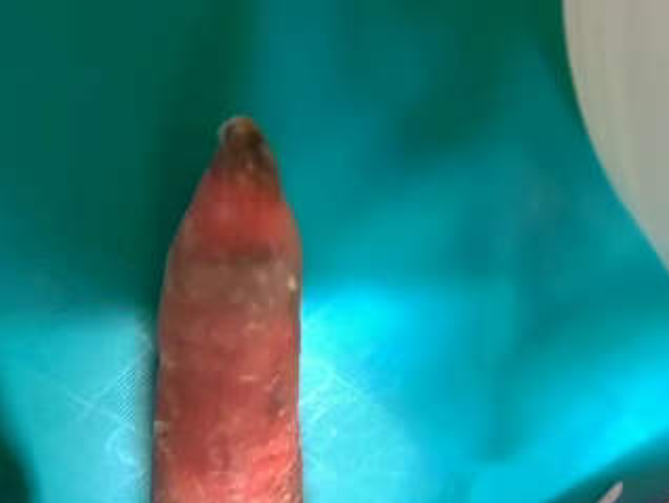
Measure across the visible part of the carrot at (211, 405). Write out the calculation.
Real size ≈ 1.6 cm
Opposite edges: (156, 408), (297, 402)
Size in pixels = √((297 - 156)² + (408 - 402)²) = 141 px
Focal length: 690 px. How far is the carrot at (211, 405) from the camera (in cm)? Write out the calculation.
Distance = focal length · real size / size in pixels = 690 · 1.6 / 141 = 7.8 cm
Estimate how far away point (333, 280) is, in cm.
8.7
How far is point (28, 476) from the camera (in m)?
0.097
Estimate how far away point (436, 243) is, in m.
0.086
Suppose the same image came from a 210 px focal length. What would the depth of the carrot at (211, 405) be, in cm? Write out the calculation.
Distance = focal length · real size / size in pixels = 210 · 1.6 / 141 = 2.4 cm
